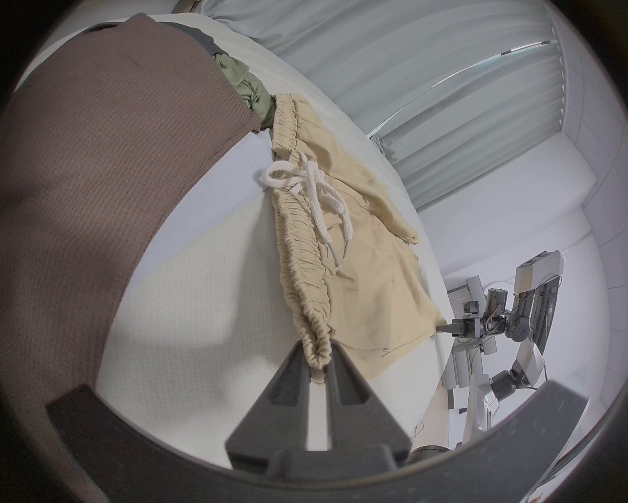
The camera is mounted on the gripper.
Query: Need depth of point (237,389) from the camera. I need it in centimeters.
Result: 7 centimeters
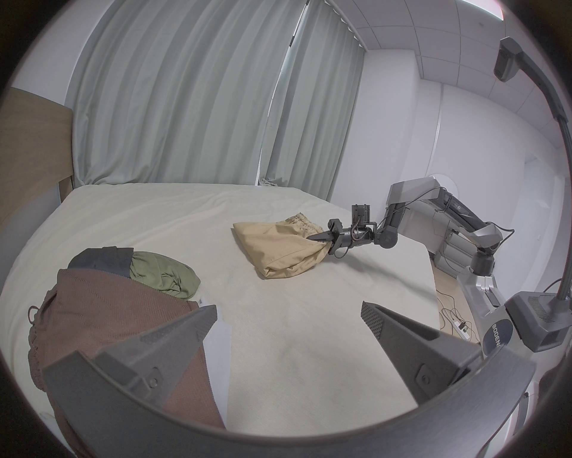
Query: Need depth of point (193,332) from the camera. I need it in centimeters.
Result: 6 centimeters
